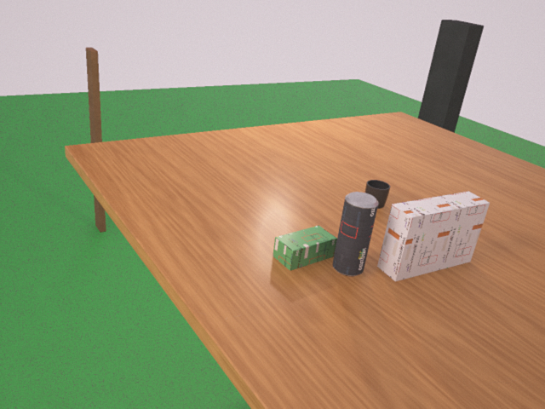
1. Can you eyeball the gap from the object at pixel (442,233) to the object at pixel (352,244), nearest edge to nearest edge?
2.9 centimeters
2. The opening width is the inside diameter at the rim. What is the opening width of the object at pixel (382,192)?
4.6 centimeters
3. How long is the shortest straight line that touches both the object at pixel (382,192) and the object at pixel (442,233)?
17.8 centimeters
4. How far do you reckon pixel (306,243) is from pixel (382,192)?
29.5 centimeters
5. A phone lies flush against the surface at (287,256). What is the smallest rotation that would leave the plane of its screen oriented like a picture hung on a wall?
1 degree
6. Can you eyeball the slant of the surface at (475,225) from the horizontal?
90 degrees
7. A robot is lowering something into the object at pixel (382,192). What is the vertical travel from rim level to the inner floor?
4.2 centimeters
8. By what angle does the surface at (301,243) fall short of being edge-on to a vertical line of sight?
89 degrees
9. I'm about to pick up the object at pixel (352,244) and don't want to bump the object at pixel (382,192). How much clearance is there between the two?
23.3 centimeters
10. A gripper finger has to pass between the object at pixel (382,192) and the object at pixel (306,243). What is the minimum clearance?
21.6 centimeters
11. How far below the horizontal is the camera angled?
26 degrees
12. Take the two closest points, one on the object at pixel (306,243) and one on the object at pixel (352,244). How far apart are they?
1.3 centimeters
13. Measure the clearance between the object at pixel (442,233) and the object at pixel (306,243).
7.6 centimeters
